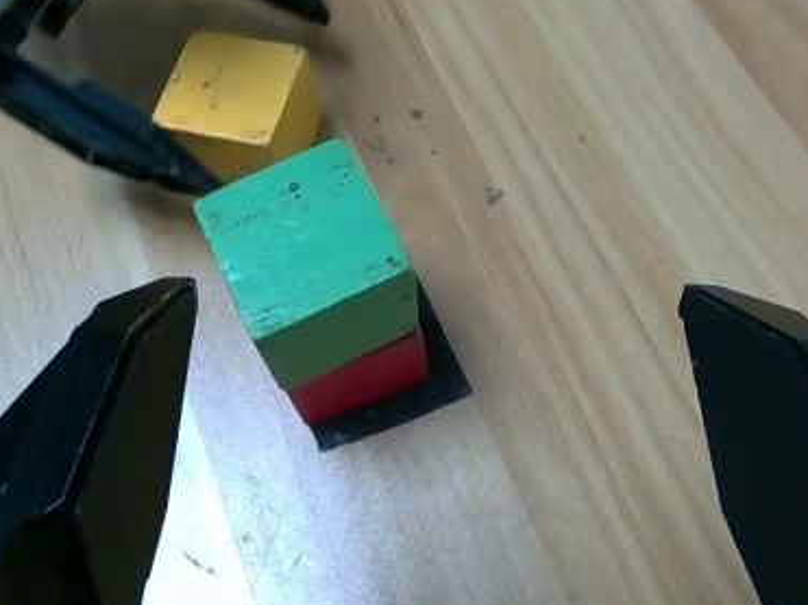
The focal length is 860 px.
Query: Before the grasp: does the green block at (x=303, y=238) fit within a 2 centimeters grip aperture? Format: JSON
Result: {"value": false}
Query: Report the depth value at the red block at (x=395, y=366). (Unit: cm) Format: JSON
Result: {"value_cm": 24.4}
